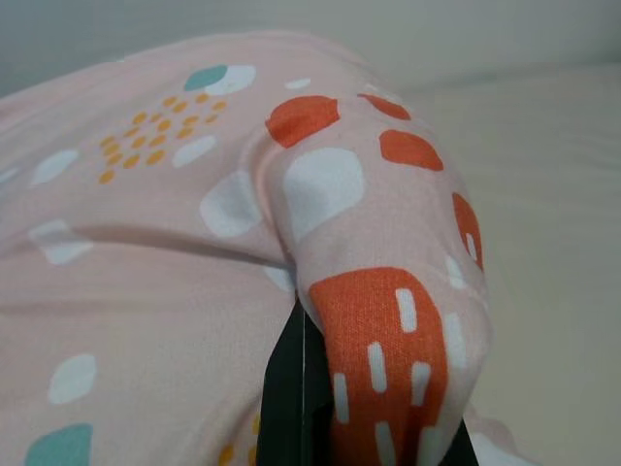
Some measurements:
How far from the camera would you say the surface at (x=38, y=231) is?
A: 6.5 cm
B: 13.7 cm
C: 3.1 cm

B

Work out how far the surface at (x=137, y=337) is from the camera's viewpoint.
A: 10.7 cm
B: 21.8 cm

A

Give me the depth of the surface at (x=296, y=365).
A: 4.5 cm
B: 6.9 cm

B

